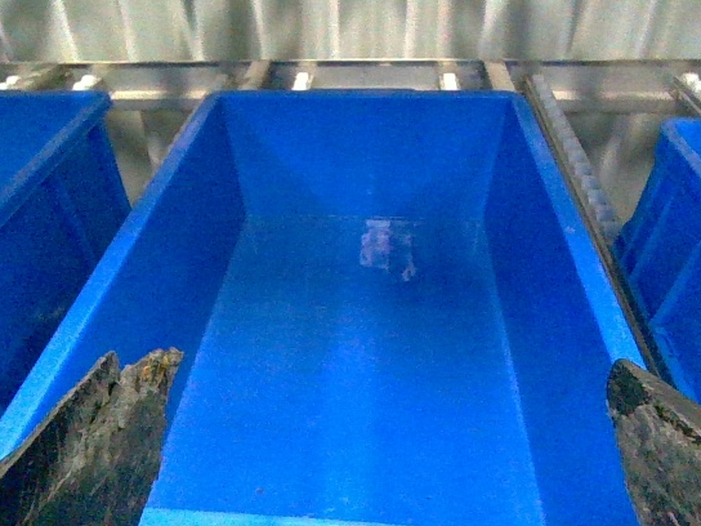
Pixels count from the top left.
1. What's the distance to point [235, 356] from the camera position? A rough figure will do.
51 cm
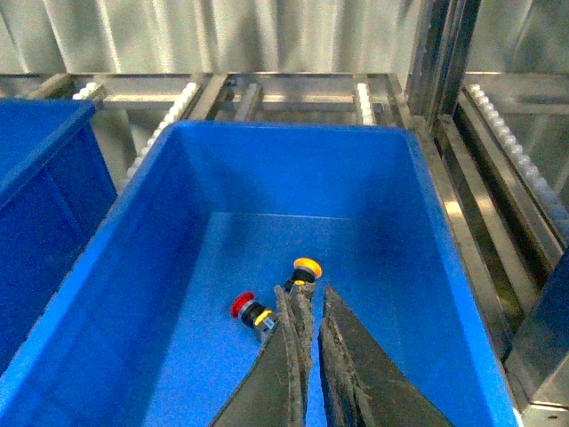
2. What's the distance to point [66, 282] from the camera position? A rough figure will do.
29 cm
